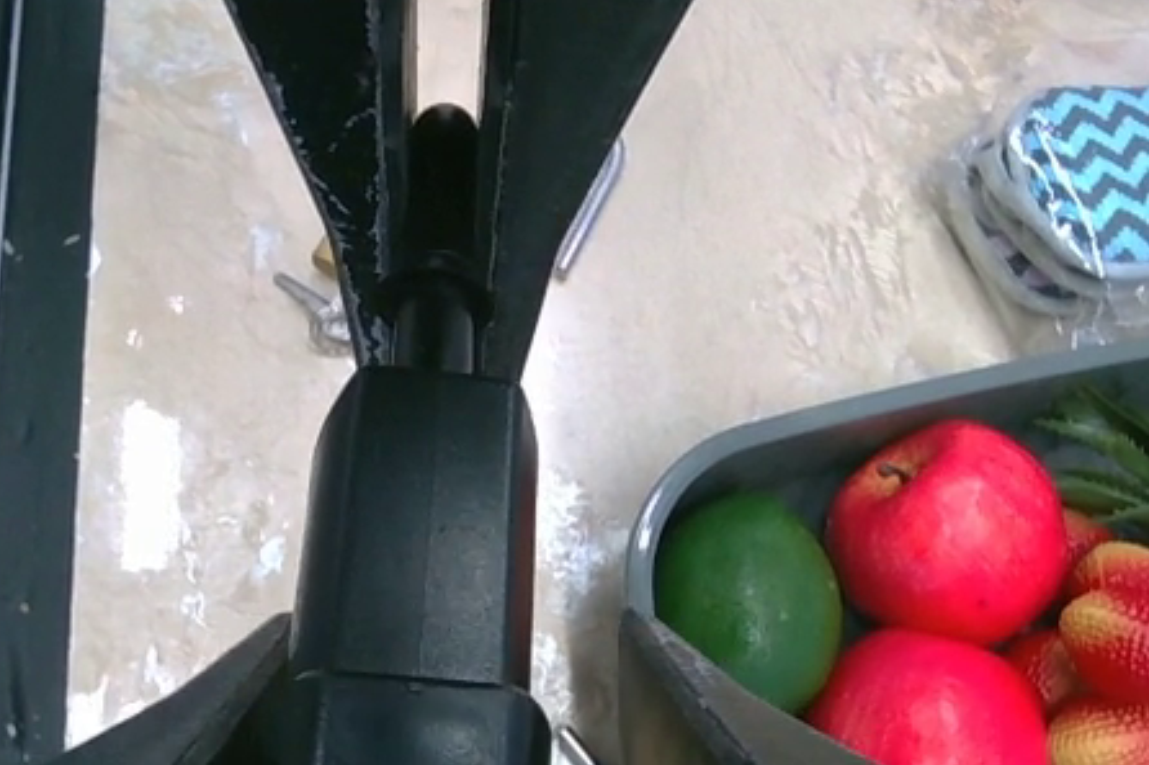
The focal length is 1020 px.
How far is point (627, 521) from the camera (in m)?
0.40
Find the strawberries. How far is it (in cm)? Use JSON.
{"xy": [1132, 632], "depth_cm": 30.3}
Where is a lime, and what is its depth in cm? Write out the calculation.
Location: (750, 596)
Edge pixels: (676, 526), (839, 652)
Span in the image = sqrt((839 - 676)^2 + (652 - 526)^2) = 206 px
True span ≈ 6.7 cm
Distance = focal length * true span / span in the image = 1020 * 6.7 / 206 = 33.2 cm
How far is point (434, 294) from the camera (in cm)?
11.4
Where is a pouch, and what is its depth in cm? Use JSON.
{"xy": [1137, 150], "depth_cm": 39.7}
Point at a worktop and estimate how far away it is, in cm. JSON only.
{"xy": [789, 189], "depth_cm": 44.4}
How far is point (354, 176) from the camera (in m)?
0.11
